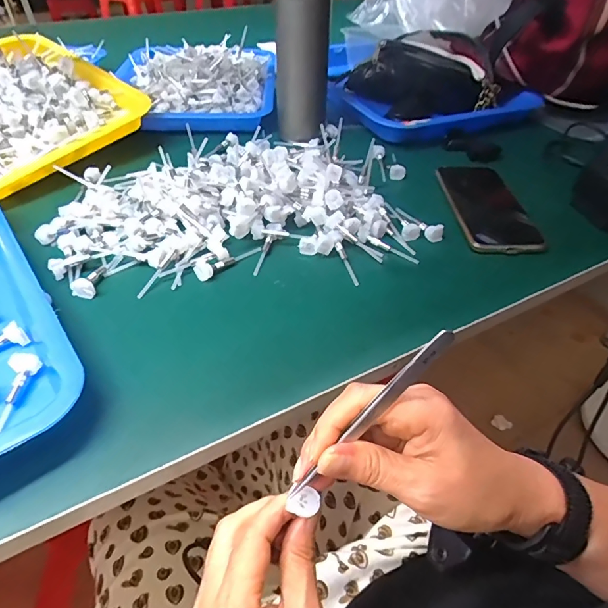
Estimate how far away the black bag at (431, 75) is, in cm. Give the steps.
Edge pixels: (346, 86), (491, 64)
True size ≈ 21.0 cm
Size in the image = √((491 − 346)² + (86 − 64)²) = 147 px
Focal length ≈ 430 px
Depth = focal length × true size / size in the image = 430 × 21.0 / 147 = 61.4 cm
